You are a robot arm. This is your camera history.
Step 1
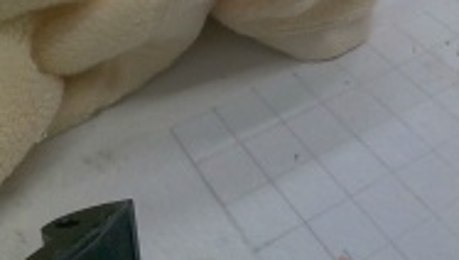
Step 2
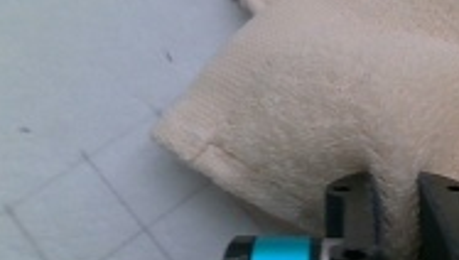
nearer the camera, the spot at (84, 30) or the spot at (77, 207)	The spot at (77, 207).
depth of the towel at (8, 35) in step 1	0.205 meters.
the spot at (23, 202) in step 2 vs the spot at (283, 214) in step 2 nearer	The spot at (283, 214) in step 2.
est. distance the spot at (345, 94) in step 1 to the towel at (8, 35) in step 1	0.125 meters.
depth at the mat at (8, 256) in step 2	0.124 meters.
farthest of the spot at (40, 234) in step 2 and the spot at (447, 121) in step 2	The spot at (40, 234) in step 2.
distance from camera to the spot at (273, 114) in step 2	0.105 meters.
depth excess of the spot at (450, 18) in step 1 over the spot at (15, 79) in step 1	0.050 meters.
